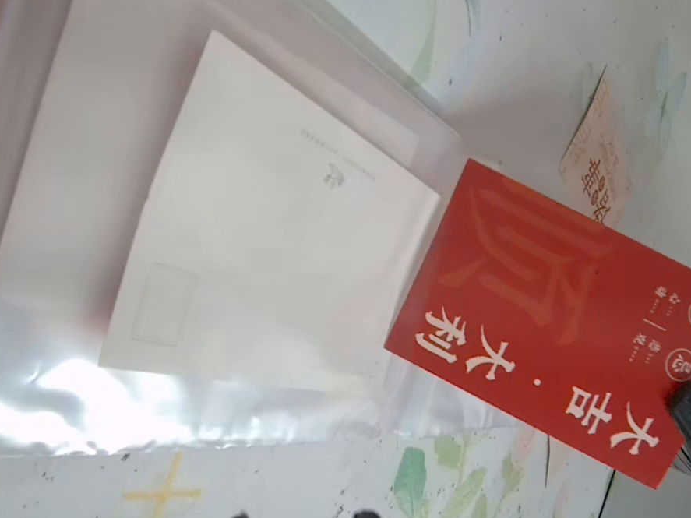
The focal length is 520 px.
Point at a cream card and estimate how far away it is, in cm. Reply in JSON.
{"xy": [287, 219], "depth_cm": 19.0}
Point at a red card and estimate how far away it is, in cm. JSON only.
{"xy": [551, 316], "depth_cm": 24.2}
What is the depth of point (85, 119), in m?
0.142
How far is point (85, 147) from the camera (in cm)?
14.3
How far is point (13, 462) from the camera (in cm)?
15.3
